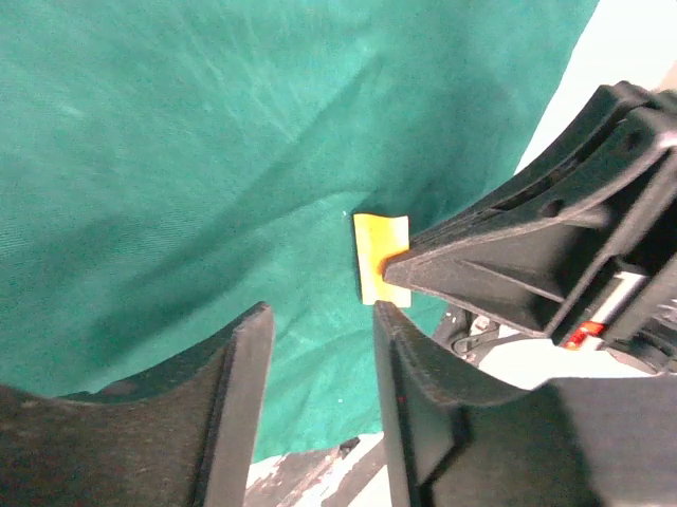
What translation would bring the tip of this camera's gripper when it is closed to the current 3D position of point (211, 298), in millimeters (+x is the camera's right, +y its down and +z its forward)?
(-43, -3, 9)

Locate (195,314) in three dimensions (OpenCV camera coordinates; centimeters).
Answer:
(-5.5, 2.1, 15.6)

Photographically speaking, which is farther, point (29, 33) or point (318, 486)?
point (318, 486)

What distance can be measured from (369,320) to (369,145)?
0.101 m

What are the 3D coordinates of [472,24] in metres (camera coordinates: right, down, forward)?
(0.062, -0.113, 0.197)

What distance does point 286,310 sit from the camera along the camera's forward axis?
0.619 ft

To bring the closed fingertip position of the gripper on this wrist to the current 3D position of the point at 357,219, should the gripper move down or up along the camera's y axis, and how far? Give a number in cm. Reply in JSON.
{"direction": "up", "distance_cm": 3.7}

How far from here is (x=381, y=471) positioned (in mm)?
348

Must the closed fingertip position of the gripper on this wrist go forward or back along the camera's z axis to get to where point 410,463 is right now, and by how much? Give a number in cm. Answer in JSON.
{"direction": "back", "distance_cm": 7.6}

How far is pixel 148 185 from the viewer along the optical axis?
0.411ft

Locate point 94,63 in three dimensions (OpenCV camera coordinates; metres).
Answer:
(-0.063, -0.050, 0.104)

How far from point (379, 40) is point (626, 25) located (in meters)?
0.277

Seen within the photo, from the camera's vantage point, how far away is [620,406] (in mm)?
32

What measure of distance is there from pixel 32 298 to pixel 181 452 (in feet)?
0.279

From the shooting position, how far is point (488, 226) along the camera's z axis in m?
0.176

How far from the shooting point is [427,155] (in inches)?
8.46

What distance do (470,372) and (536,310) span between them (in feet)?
0.427

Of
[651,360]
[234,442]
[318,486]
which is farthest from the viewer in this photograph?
[318,486]

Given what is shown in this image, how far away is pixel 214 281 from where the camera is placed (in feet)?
0.511

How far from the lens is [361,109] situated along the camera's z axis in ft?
0.561

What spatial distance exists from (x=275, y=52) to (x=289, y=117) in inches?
0.87

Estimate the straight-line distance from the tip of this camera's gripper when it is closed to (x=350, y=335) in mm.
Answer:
86

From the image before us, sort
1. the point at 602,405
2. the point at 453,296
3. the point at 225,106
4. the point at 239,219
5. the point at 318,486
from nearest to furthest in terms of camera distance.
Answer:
the point at 602,405, the point at 225,106, the point at 239,219, the point at 453,296, the point at 318,486

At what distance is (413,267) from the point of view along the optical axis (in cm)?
19.4

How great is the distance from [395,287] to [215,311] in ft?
0.297

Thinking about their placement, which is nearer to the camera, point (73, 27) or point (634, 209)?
point (73, 27)
